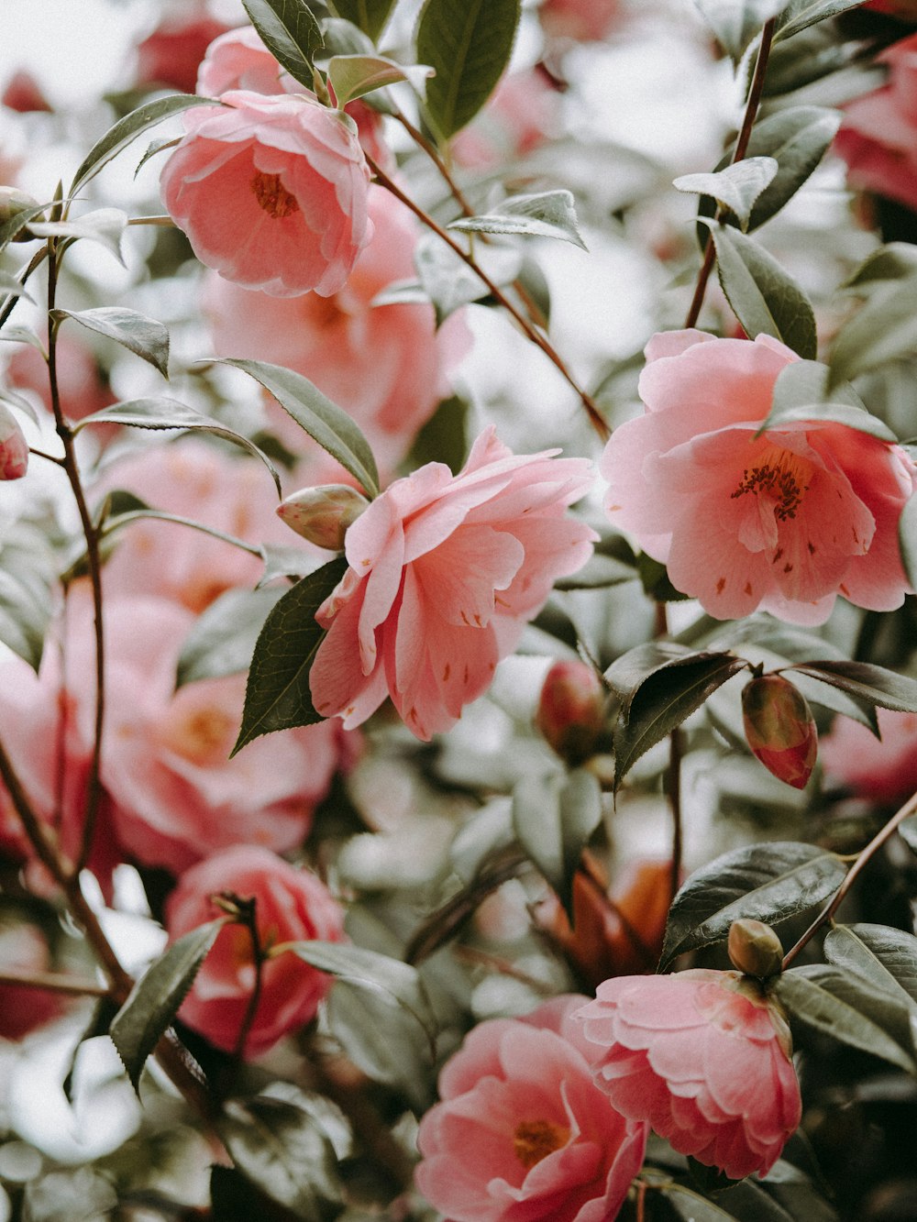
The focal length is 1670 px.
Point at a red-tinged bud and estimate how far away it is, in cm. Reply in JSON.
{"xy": [780, 729], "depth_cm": 44.5}
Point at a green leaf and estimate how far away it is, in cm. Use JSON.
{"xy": [174, 421], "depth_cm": 44.5}
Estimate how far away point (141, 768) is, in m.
0.58
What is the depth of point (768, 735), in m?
0.45
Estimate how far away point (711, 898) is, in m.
0.44
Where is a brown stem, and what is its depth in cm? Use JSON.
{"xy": [736, 157], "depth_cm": 47.6}
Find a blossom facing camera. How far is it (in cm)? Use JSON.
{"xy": [447, 584], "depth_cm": 44.2}
